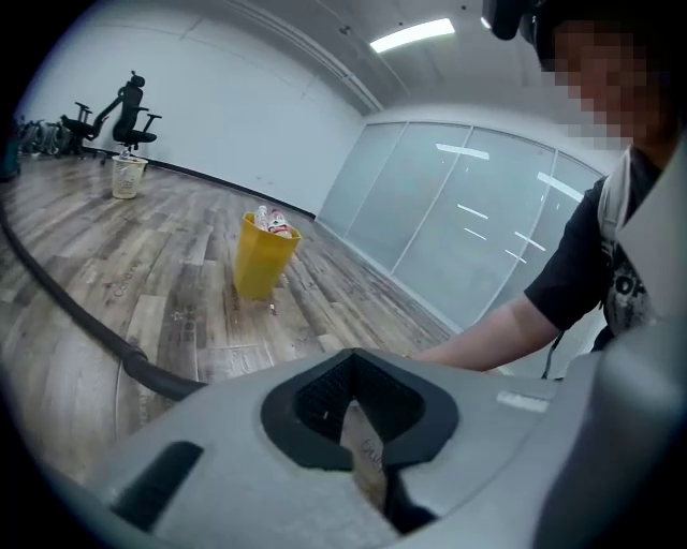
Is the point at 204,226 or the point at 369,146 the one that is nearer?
the point at 204,226

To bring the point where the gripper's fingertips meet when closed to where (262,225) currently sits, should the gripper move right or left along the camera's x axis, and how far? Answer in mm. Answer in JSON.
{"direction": "left", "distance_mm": 323}

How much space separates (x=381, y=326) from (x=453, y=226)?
1.424 metres

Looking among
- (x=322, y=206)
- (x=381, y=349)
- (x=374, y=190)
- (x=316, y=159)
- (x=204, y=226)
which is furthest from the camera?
(x=322, y=206)

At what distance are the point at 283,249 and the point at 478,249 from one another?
1.748 m

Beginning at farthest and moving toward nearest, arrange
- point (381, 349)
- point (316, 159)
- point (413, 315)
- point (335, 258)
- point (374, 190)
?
1. point (316, 159)
2. point (374, 190)
3. point (335, 258)
4. point (413, 315)
5. point (381, 349)

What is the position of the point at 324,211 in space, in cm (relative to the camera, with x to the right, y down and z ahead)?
(-51.5, -126.4, 328.6)

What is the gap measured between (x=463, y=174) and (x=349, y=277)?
1.798 metres

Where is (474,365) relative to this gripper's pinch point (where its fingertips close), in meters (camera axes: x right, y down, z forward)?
(0.250, 0.139, 0.147)

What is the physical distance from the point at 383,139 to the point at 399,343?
3200 millimetres

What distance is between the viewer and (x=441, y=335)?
120.9 cm

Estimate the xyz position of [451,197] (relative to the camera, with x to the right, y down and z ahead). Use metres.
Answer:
(1.179, -0.856, 1.608)

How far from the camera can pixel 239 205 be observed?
1.619m

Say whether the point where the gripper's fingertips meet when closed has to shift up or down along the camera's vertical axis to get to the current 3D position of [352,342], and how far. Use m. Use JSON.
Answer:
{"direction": "down", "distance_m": 0.253}

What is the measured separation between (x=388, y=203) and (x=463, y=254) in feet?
4.125

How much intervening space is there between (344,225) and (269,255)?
2411 millimetres

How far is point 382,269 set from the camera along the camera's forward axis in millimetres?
2137

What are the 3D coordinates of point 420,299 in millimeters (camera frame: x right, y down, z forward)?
(798, 316, 1732)

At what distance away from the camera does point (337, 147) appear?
9.505 feet

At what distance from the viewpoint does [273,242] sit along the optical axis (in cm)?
49.8

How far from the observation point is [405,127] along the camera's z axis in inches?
83.39

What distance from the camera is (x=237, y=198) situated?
71.12 inches

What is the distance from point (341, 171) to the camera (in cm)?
310.5

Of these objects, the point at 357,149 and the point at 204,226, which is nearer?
the point at 204,226

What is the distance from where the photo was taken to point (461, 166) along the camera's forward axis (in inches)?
60.04

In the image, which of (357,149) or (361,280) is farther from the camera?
(357,149)

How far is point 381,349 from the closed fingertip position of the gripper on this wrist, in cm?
69.2
